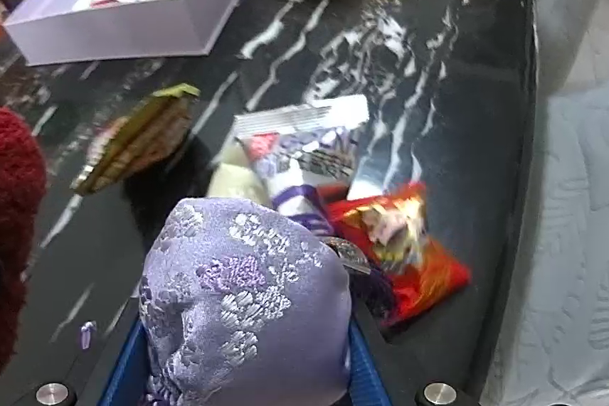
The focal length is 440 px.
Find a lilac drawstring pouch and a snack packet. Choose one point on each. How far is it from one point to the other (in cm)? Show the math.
Lilac drawstring pouch: at (245, 301), depth ≈ 9.1 cm
Snack packet: at (388, 224), depth ≈ 18.6 cm
Gap in the image plane ≈ 6.3 cm
Depth gap = 18.6 − 9.1 = 9.5 cm
Distance = √(gap in the image plane² + depth gap²) = √(6.3² + 9.5²) = 11.4 cm
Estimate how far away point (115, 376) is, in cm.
8.3
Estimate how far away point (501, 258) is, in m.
0.203
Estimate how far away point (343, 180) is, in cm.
20.1
